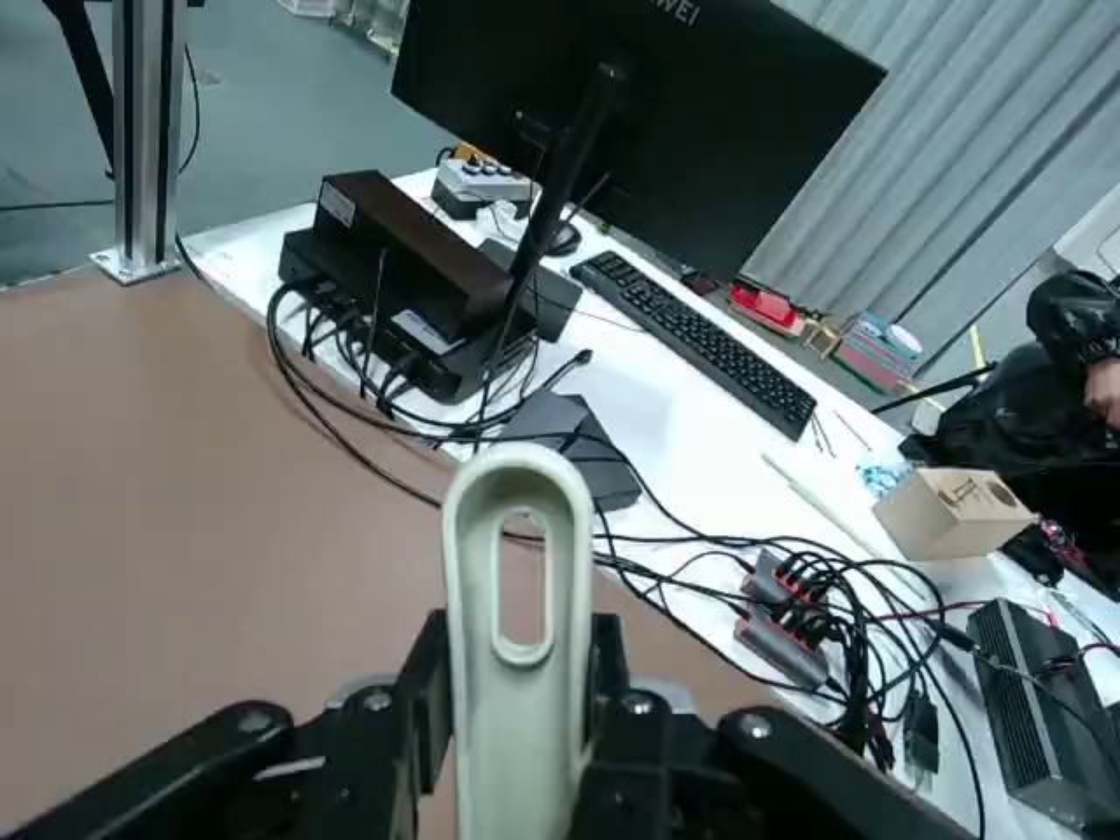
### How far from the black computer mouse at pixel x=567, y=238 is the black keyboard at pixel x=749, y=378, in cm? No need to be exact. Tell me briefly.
Looks like 39cm.

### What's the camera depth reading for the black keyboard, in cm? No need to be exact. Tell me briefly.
About 107cm.

